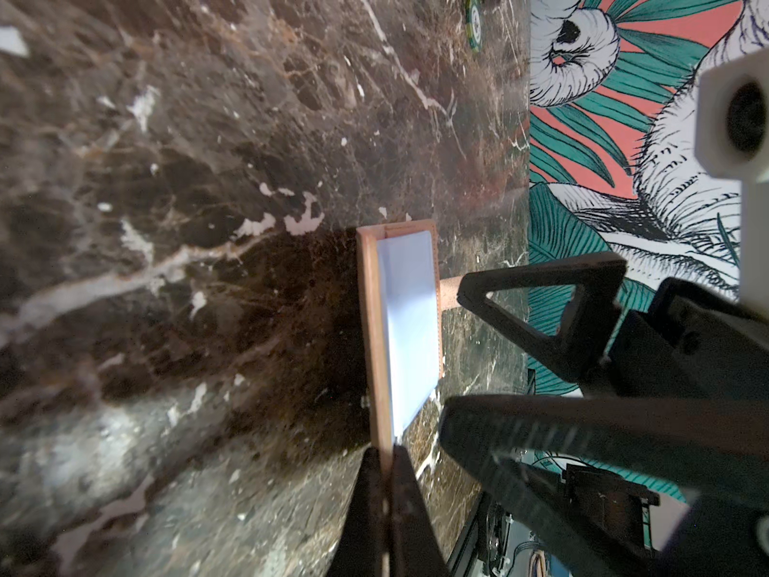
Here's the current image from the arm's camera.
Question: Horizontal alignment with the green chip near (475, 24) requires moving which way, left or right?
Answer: Right

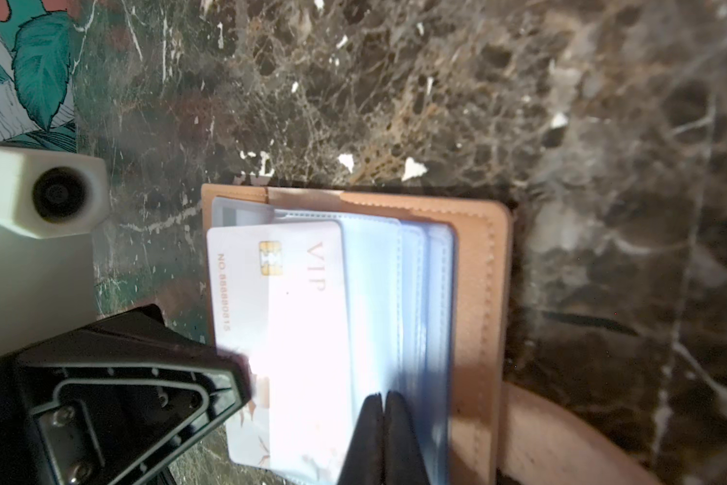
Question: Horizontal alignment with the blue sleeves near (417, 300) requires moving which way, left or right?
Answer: Right

